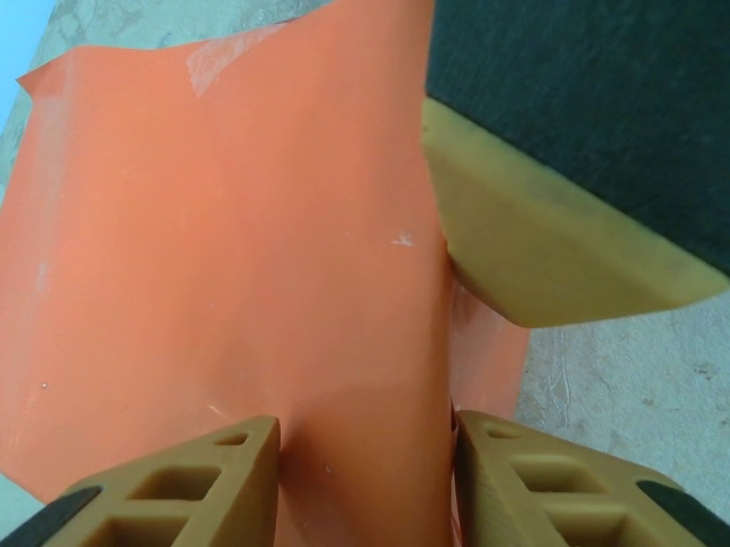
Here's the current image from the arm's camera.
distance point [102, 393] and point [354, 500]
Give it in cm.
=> 8.4
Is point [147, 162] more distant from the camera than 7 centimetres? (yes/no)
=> yes
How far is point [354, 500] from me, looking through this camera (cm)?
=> 7.9
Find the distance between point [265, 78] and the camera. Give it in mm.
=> 114
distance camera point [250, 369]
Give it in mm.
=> 99
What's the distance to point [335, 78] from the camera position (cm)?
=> 10.1
